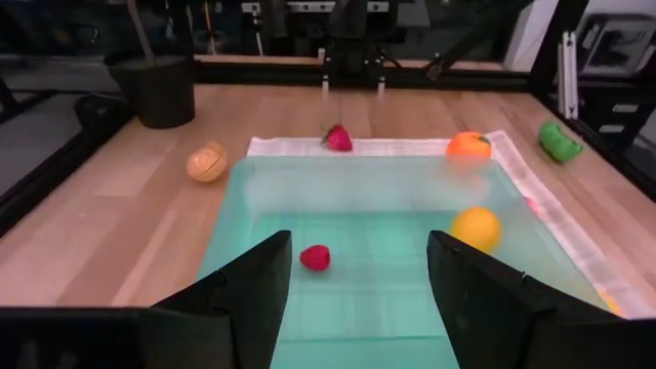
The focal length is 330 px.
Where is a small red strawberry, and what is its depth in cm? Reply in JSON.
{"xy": [338, 142], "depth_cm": 44.5}
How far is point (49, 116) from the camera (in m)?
2.159
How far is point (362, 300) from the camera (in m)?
0.276
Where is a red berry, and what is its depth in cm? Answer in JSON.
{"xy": [315, 255], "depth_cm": 28.6}
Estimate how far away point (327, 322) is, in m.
0.259
